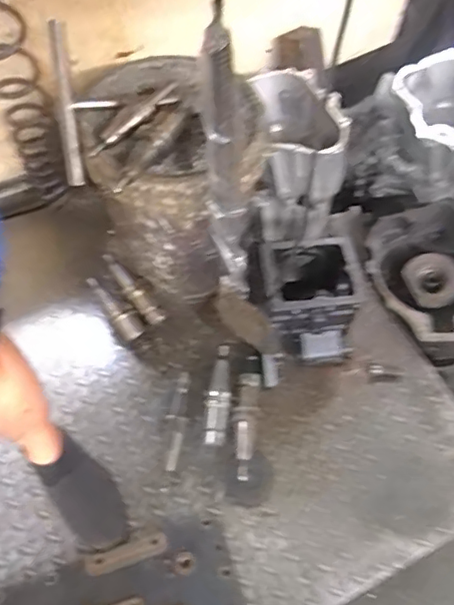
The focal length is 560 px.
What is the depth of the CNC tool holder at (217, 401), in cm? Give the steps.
Opposite edges: (222, 345), (215, 446)
Physical size ~ 19.1 cm
Apparent size = sqrt((222 - 215)**2 + (446 - 345)**2) = 101 px
Distance = focal length * physical size / apparent size = 560 * 19.1 / 101 = 105.9 cm
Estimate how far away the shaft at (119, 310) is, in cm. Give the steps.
Opposite edges: (92, 277), (132, 342)
Physical size ~ 15.5 cm
Apparent size = sqrt((132 - 92)**2 + (342 - 277)**2) = 76 px
Distance = focal length * physical size / apparent size = 560 * 15.5 / 76 = 114.2 cm
